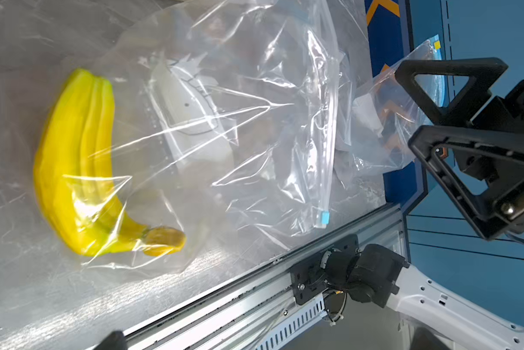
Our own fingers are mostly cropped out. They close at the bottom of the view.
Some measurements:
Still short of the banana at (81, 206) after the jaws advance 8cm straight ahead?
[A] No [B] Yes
B
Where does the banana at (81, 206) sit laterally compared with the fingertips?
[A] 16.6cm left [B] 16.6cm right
A
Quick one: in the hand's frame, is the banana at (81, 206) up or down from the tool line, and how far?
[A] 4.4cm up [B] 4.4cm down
B
